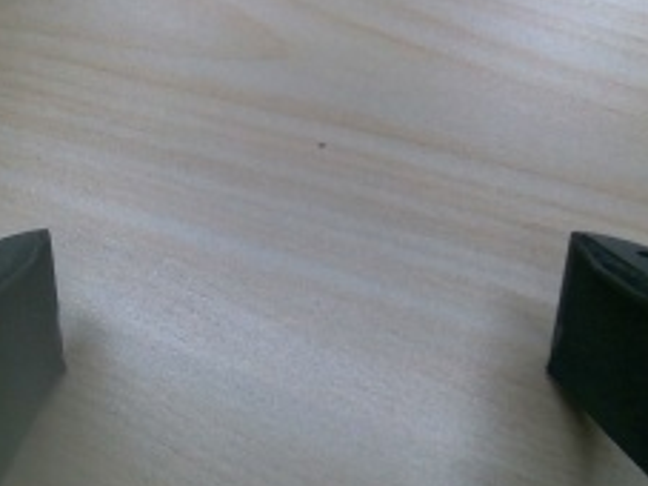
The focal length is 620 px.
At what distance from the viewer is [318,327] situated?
107mm

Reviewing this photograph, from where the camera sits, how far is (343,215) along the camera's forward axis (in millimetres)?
118

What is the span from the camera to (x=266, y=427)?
0.324 ft

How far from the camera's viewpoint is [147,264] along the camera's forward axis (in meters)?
0.109

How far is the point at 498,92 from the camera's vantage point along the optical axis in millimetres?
135

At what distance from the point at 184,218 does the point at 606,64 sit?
0.097m

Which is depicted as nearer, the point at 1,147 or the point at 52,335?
the point at 52,335

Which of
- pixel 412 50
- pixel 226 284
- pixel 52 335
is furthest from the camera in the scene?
pixel 412 50

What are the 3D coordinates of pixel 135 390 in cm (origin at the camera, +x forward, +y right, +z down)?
(9.9, -3.1, 2.4)

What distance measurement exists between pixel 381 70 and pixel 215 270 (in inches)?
2.29

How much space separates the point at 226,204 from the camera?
0.382 feet

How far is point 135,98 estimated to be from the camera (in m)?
0.126

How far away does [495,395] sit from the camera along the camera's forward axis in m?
0.105

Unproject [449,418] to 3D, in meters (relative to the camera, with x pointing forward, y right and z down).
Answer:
(0.103, 0.020, 0.028)

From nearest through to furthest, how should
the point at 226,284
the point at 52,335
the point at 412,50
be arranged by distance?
1. the point at 52,335
2. the point at 226,284
3. the point at 412,50

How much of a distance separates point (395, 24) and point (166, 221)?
70mm

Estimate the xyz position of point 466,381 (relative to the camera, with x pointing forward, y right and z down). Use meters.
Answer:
(0.106, 0.023, 0.023)

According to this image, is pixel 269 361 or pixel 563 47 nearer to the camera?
pixel 269 361

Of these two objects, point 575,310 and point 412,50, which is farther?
point 412,50

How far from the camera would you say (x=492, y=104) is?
0.133m
